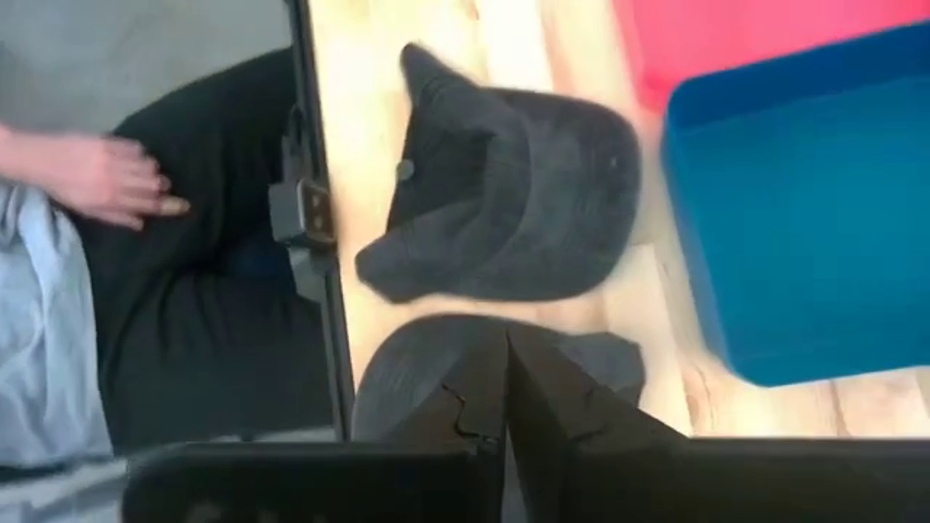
On which side should I place a label so it sits over the blue bin located at (x=795, y=144), left or right?
right
If you read the photo like a line of English text, does the pink bin located at (x=689, y=37) come after or before the middle?
after
